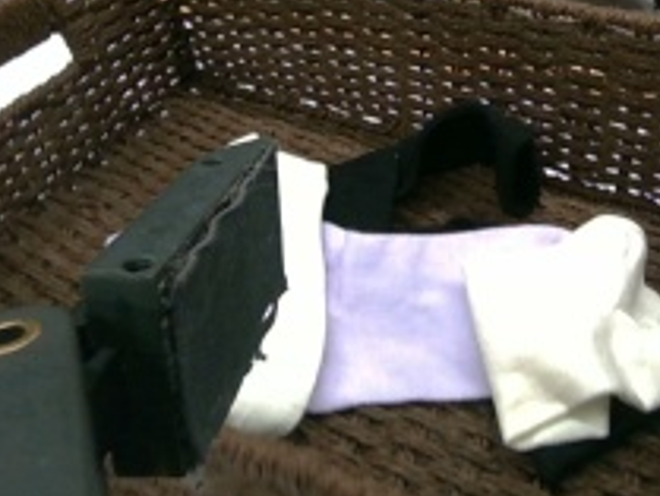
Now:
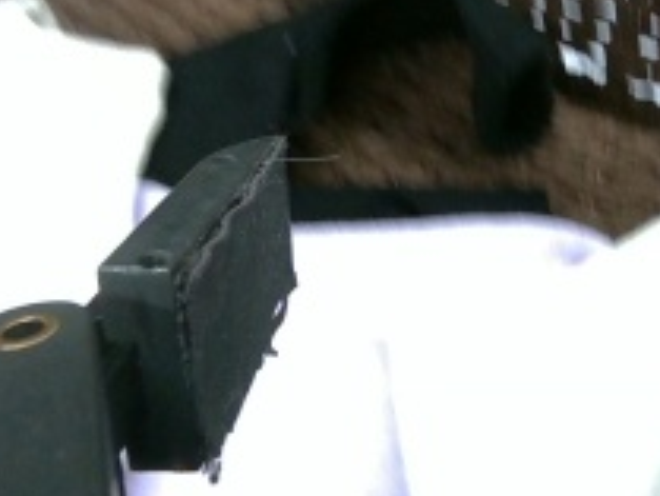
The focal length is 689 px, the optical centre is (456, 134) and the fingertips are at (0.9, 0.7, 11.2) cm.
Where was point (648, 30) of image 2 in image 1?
[589, 149]
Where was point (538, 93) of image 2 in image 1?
[531, 173]
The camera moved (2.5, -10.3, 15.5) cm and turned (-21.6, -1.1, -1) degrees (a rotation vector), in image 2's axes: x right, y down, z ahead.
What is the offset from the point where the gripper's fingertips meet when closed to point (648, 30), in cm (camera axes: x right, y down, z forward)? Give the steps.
Same point in image 1: (589, 149)
Lens distortion: small
Corrected for the turn = (589, 149) rotated by (21.6, 1.1, 1) degrees = (614, -119)
Shift in y = -119 - 30 = -149 px
Pixels from centre = -119 - 134 = -253 px
Depth = (focal length * move down - pixels from centre * move ahead) / shift = (689 * (-10.3) - (-253) * 15.5) / (-149) = (-7096.7 - (-3921.5)) / (-149) = -3175.2 / (-149) = 21.3 cm
Right of the camera = (x - centre x) * depth / focal length = (648 - 456) * 21.3 / 689 = 5.9 cm
Down from the camera = (y - centre y) * depth / focal length = (30 - 134) * 21.3 / 689 = -3.2 cm
Offset = (right, down, depth) - fingertips = (5.9, -3.2, 21.3) - (0.9, 0.7, 11.2) = (5.0, -3.9, 10.1) cm
If I closed now, would that point be between the fingertips? no
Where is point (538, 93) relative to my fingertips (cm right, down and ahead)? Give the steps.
Same point in image 1: (531, 173)
Lens distortion: small
Corrected for the turn = (531, 173) rotated by (21.6, 1.1, 1) degrees = (550, -93)
Shift in y = -93 - 93 = -186 px
Pixels from centre = -93 - 134 = -227 px
Depth = (focal length * move down - pixels from centre * move ahead) / shift = (689 * (-10.3) - (-227) * 15.5) / (-186) = (-7096.7 - (-3518.5)) / (-186) = -3578.2 / (-186) = 19.2 cm
Right of the camera = (x - centre x) * depth / focal length = (538 - 456) * 19.2 / 689 = 2.3 cm
Down from the camera = (y - centre y) * depth / focal length = (93 - 134) * 19.2 / 689 = -1.1 cm
Offset = (right, down, depth) - fingertips = (2.3, -1.1, 19.2) - (0.9, 0.7, 11.2) = (1.4, -1.8, 8.0) cm
If I closed now, would that point be between the fingertips? no
